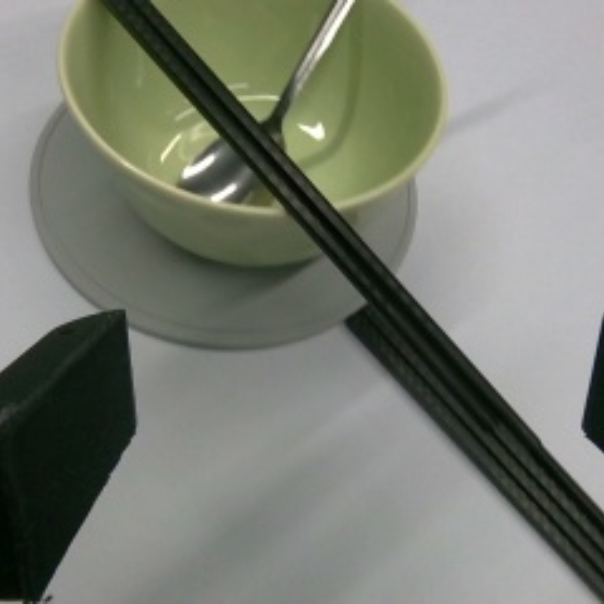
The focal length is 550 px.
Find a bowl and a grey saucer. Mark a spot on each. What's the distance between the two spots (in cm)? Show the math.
Bowl: pixel (366, 119), depth: about 22.0 cm
Grey saucer: pixel (202, 303), depth: about 20.1 cm
Gap in the image plane: about 9.6 cm
Depth gap = 22.0 - 20.1 = 1.9 cm
Total distance = sqrt(gap in the image plane^2 + depth gap^2) = sqrt(9.6^2 + 1.9^2) = 9.8 cm
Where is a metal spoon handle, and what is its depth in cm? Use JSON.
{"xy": [288, 101], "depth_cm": 20.4}
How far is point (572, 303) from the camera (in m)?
0.233
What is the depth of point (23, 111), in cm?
23.5
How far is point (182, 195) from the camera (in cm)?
14.3
